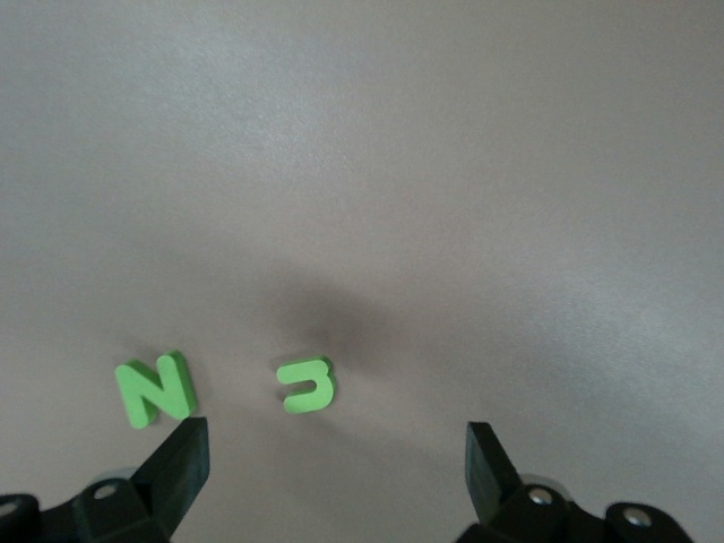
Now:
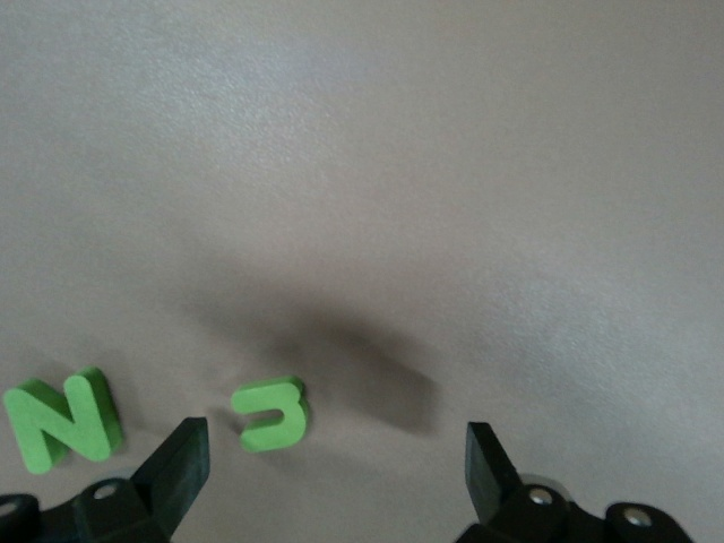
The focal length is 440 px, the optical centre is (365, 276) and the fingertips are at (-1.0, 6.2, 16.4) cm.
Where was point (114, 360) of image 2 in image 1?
[191, 344]
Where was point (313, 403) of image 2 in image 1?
[339, 375]
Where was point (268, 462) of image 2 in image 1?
[305, 421]
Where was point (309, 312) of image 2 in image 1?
[333, 306]
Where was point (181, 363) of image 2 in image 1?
[239, 346]
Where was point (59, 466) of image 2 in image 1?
[152, 424]
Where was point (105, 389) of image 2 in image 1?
[185, 366]
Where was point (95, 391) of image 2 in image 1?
[178, 367]
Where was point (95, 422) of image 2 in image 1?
[178, 390]
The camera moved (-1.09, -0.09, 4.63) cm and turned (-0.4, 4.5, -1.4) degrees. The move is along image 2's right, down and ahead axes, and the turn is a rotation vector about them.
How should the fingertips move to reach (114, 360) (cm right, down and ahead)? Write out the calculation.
In image 1: (191, 344)
Lens distortion: small
Without the rotation = (191, 344) rotated by (0.4, -4.5, 1.4) degrees = (148, 338)
Parallax in x = 148 − 114 = 34 px
Pixels from centre = 148 − 365 = -217 px
Depth = (focal length × move right − pixels from centre × move ahead) / parallax = (440 × (-1.09) − (-217) × 4.63) / 34 = (-479.6 − (-1004.71)) / 34 = 525.11 / 34 = 15.4 cm
Right of the camera = (x − centre x) × depth / focal length = (114 − 365) × 15.4 / 440 = -8.8 cm
Down from the camera = (y − centre y) × depth / focal length = (360 − 276) × 15.4 / 440 = 2.9 cm
From the fingertips = (right, down, depth) − fingertips = (-8.8, 2.9, 15.4) − (-1.0, 6.2, 16.4) = (-7.8, -3.3, -1.0) cm
Between the fingers? no
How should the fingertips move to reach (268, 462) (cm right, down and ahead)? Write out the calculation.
In image 1: (305, 421)
Lens distortion: small
Without the rotation = (305, 421) rotated by (0.4, -4.5, 1.4) degrees = (266, 418)
Parallax in y = 418 − 462 = -44 px
Pixels from centre = 418 − 276 = 142 px
Depth = (focal length × move down − pixels from centre × move ahead) / parallax = (440 × (-0.09) − 142 × 4.63) / (-44) = (-39.6 − 657.46) / (-44) = -697.06 / (-44) = 15.8 cm
Right of the camera = (x − centre x) × depth / focal length = (268 − 365) × 15.8 / 440 = -3.5 cm
Down from the camera = (y − centre y) × depth / focal length = (462 − 276) × 15.8 / 440 = 6.7 cm
From the fingertips = (right, down, depth) − fingertips = (-3.5, 6.7, 15.8) − (-1.0, 6.2, 16.4) = (-2.5, 0.5, -0.6) cm
Between the fingers? maybe
